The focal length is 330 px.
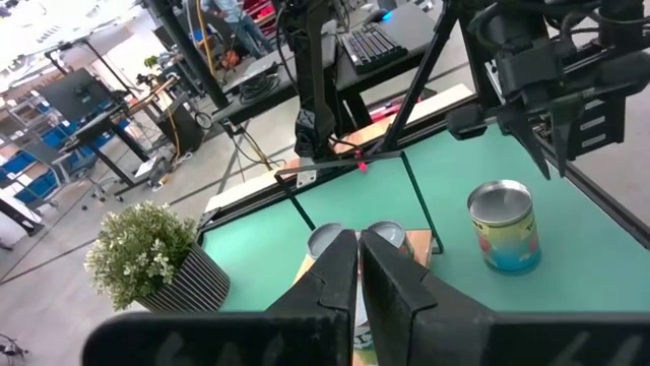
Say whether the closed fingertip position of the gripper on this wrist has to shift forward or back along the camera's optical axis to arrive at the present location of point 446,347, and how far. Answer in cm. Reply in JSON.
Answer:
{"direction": "back", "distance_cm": 6.4}

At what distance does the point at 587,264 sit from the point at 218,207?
2.534 ft

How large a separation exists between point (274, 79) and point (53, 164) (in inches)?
201.14

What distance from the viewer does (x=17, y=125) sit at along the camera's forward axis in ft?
14.459

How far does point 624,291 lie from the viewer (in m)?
0.330

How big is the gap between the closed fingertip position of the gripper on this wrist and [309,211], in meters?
0.582

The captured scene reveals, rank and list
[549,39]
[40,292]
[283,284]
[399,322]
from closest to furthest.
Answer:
[399,322] → [549,39] → [283,284] → [40,292]

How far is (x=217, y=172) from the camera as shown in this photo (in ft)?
11.444

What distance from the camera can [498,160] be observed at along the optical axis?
0.548 meters

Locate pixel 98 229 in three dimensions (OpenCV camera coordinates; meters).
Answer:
(-2.749, 0.513, 3.895)

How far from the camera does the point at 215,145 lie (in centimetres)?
419.0

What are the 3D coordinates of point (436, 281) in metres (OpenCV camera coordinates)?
(0.023, 0.020, 0.070)

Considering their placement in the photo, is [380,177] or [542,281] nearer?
[542,281]

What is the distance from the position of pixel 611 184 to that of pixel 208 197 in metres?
2.930

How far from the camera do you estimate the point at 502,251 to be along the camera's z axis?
1.227 feet

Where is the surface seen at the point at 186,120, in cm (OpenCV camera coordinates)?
(-191.3, -88.8, 442.6)

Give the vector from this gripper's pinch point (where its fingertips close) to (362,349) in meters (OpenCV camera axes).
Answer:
(0.026, 0.153, 0.237)

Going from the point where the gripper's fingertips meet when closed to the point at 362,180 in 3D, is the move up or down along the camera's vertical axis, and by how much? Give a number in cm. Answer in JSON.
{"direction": "up", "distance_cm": 3.1}

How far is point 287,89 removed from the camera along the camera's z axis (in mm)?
1024

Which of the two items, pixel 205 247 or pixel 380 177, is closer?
pixel 380 177

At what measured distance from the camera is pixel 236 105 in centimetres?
109.0

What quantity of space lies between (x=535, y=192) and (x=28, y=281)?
4953 mm

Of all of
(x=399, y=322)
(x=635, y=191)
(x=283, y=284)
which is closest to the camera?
(x=399, y=322)

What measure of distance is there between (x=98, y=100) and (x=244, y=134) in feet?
11.434

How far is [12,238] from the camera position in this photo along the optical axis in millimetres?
4721

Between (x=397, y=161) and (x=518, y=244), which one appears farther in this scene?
(x=397, y=161)

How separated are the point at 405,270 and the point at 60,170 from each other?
596.1 cm
